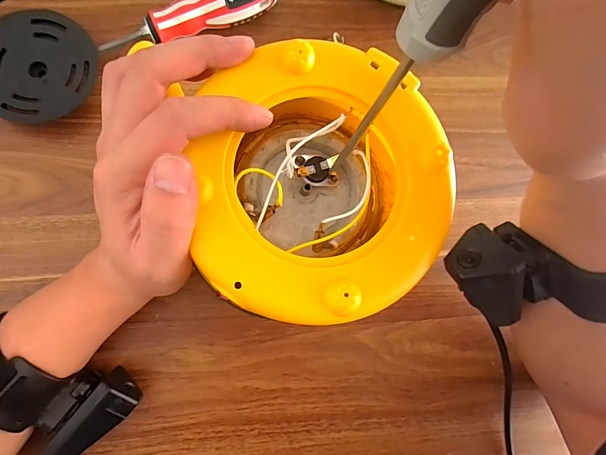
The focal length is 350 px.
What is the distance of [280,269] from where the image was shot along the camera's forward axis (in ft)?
0.581

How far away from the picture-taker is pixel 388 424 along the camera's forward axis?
292mm

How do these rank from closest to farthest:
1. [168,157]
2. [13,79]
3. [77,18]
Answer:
1. [168,157]
2. [13,79]
3. [77,18]

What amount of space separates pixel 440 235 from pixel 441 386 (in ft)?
0.569

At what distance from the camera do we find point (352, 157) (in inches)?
8.71

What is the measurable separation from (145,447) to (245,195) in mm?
206

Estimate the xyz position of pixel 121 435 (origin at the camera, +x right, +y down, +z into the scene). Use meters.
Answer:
(-0.136, 0.154, 0.251)

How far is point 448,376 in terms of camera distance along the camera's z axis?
0.307m

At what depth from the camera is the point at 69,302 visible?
0.650ft

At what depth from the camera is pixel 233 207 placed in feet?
0.577

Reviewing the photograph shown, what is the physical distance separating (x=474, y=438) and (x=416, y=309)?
0.113 metres

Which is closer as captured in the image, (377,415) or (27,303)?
(27,303)

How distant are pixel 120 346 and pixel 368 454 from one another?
8.33 inches

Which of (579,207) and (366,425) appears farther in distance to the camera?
(366,425)

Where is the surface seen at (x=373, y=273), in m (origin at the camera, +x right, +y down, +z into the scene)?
(0.035, 0.023, 0.184)

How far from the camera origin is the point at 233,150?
0.600 feet

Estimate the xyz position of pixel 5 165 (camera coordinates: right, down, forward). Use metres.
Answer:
(-0.237, -0.049, 0.261)

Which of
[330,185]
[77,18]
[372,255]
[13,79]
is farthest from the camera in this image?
[77,18]

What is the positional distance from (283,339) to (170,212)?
0.173 m

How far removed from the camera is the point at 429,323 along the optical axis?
0.312 metres

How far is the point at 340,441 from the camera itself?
28.2 centimetres

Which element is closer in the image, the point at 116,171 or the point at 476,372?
the point at 116,171

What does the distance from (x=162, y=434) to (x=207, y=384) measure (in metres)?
0.047
